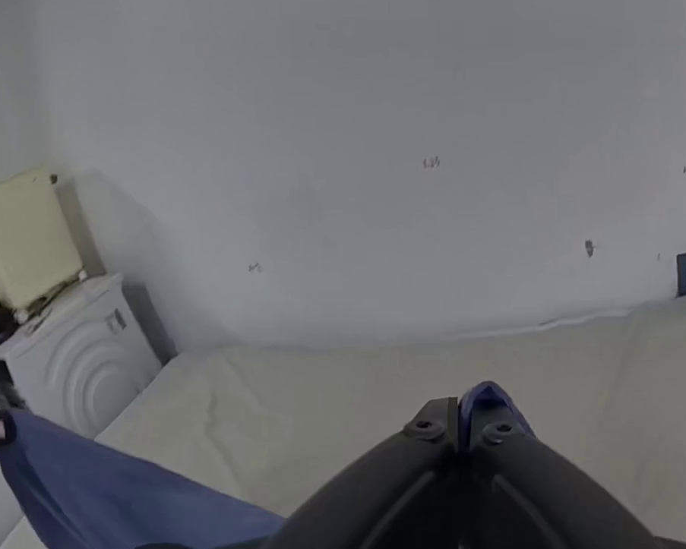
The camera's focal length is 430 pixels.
[INFO] farthest of the surface at column 245, row 321 and the surface at column 276, row 149: The surface at column 245, row 321
[INFO] d(the surface at column 504, row 41, the surface at column 222, row 443): 114.3 centimeters
[INFO] the surface at column 614, row 45 depth: 69.2 centimeters
[INFO] the surface at column 222, row 443 depth: 101.7 centimeters
[INFO] the surface at column 504, row 41 depth: 79.3 centimeters
[INFO] 3D dist the surface at column 260, row 390 to the surface at column 214, row 74: 89.1 centimeters
